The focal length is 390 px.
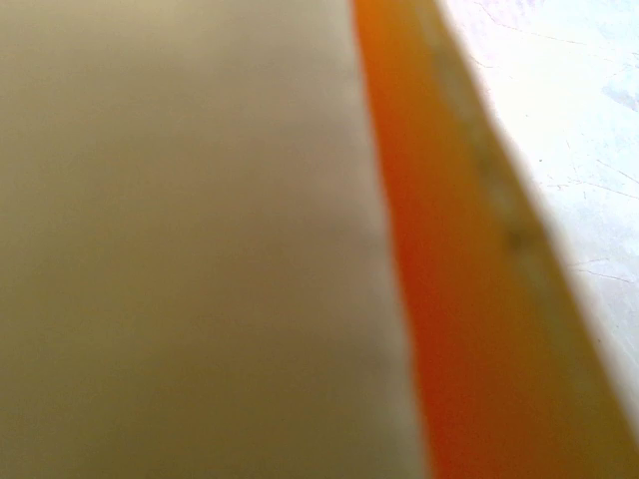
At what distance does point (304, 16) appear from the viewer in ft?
0.635

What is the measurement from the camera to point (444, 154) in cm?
15.3

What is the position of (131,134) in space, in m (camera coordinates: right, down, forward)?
(-0.069, -0.040, 0.147)

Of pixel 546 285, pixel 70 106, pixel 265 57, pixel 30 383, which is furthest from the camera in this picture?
pixel 265 57

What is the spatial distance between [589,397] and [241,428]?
0.097 metres

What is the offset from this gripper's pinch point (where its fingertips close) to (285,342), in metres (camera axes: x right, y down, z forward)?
(-0.010, -0.006, 0.020)

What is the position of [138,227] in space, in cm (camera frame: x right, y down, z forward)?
(-5.8, -0.5, 12.8)

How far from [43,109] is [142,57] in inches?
1.80

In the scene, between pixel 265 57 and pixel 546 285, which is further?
pixel 265 57

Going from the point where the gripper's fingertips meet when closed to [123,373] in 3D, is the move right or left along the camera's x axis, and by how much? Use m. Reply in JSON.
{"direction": "left", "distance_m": 0.052}

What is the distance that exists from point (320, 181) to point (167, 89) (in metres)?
0.077

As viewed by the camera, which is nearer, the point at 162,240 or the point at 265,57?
the point at 162,240

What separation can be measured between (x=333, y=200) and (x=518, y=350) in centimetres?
7.4

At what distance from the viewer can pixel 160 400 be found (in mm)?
102

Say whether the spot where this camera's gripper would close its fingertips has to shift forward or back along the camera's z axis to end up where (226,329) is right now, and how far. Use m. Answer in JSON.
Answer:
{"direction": "forward", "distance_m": 0.020}

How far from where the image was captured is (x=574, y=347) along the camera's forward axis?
11.5cm

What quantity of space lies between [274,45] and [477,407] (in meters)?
0.167

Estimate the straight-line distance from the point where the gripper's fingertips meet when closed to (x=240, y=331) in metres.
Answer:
0.032

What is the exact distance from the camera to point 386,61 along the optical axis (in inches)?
7.15

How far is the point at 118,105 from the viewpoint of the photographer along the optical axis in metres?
0.154

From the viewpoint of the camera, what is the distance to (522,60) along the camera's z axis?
7.40 inches

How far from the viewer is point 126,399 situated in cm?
10.0

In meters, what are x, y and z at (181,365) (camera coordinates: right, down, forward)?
(-0.037, 0.034, 0.107)

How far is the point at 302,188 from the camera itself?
0.140 m

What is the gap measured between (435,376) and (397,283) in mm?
30

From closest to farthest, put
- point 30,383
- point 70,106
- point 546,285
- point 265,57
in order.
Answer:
point 30,383 < point 546,285 < point 70,106 < point 265,57

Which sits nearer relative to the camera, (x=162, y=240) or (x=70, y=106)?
(x=162, y=240)
